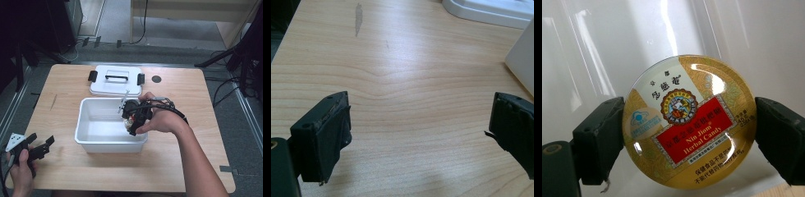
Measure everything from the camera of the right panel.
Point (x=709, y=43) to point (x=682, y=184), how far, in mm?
Looks like 169 mm.
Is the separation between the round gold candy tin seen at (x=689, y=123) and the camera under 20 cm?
Yes.
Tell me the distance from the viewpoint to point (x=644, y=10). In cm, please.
19.9 cm, roughly.
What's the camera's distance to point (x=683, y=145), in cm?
Roughly 8.2 cm.
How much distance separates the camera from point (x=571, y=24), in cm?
Looks like 18.9 cm.
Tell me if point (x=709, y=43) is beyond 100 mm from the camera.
Yes.
